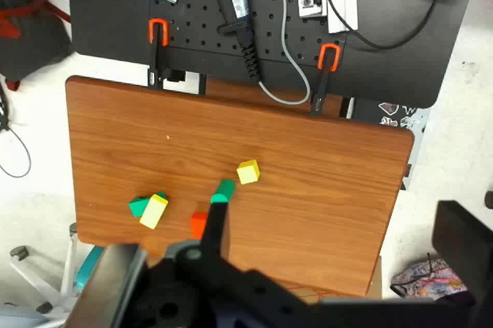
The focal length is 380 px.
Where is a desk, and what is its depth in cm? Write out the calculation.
Location: (310, 223)
Edge pixels: (72, 160), (390, 214)
Apparent span = √((390 - 72)² + (214 - 160)²) = 323 px
Physical span ≈ 59.2 cm
Depth = focal length × physical span / apparent span = 380 × 59.2 / 323 = 69.6 cm
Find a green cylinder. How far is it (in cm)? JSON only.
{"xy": [224, 189], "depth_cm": 65.3}
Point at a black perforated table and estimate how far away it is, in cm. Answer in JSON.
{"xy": [270, 37], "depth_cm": 57.5}
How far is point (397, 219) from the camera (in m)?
1.50
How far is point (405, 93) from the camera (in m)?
0.58
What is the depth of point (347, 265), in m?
0.71
